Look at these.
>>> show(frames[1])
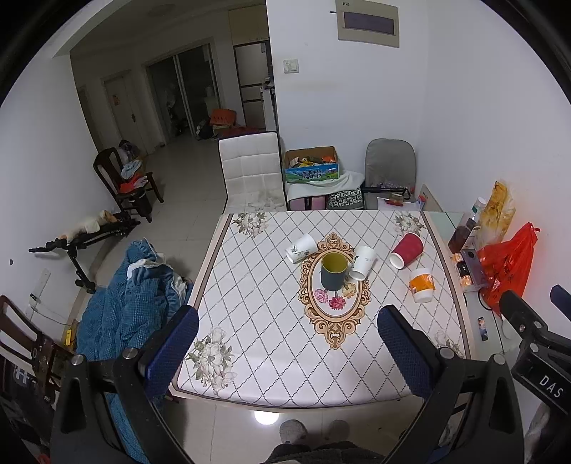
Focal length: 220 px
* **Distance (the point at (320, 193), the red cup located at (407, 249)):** 75.0 cm
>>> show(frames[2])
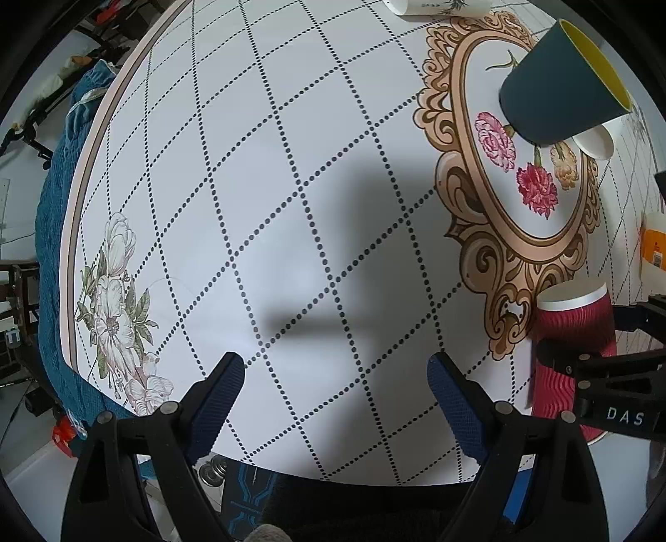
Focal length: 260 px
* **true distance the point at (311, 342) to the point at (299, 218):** 9.1 cm
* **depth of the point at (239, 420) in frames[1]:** 89.8 cm
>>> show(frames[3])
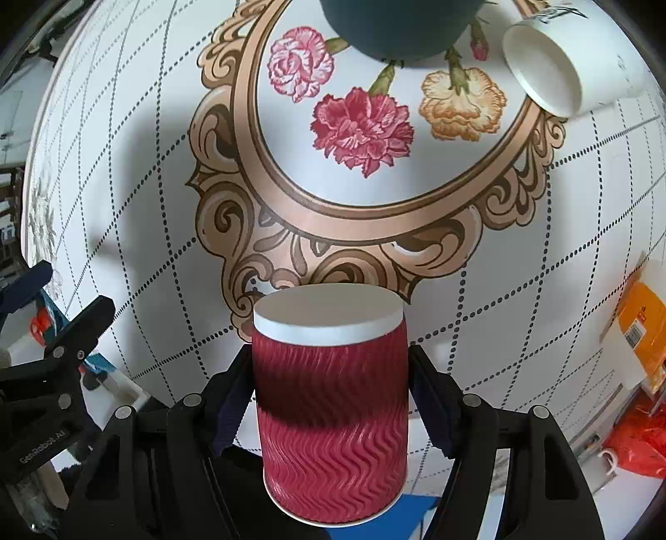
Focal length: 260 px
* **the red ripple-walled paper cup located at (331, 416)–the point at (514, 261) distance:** 10.7 cm
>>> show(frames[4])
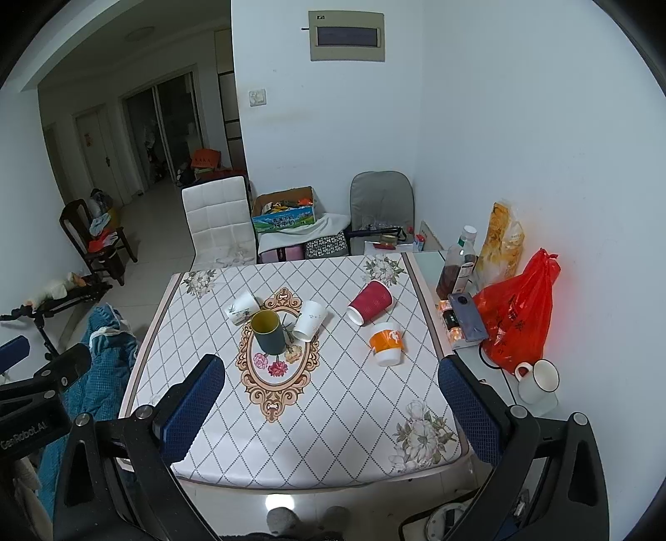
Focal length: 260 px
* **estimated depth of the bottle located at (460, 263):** 63.7 cm
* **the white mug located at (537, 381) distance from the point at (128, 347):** 158.6 cm
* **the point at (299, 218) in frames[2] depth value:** 17.6 cm
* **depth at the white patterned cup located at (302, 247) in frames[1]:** 68.9 cm
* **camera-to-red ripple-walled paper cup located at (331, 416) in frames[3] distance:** 7.5 cm
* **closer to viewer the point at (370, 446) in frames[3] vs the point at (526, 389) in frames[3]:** The point at (370, 446) in frames[3]
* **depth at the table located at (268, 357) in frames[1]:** 51.1 cm
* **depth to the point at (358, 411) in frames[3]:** 7.6 cm
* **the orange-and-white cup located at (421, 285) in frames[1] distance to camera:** 54.2 cm
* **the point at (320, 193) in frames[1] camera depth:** 128.7 cm
